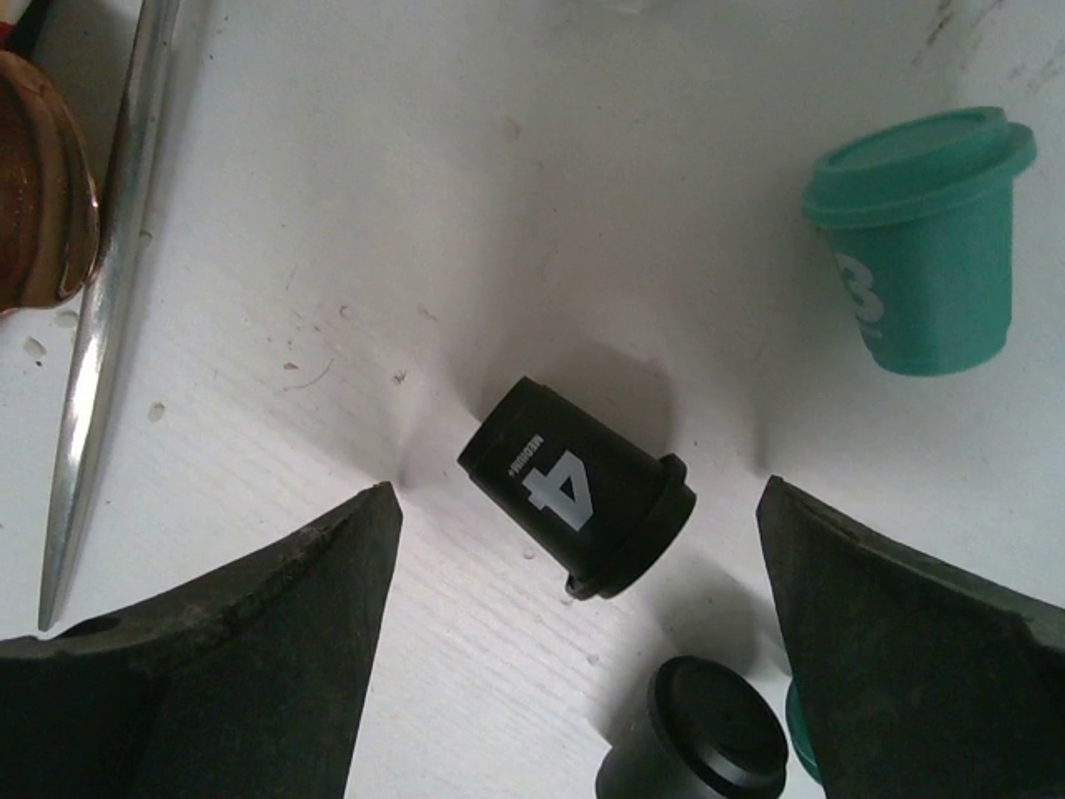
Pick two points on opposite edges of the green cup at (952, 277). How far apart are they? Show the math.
Real size ~ 4.7 cm
Endpoints: (902, 125), (981, 362)
Size in pixels = sqrt((981 - 902)**2 + (362 - 125)**2) = 250 px
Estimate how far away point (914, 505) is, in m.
0.153
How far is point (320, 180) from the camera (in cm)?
13.8
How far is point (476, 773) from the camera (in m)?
0.183
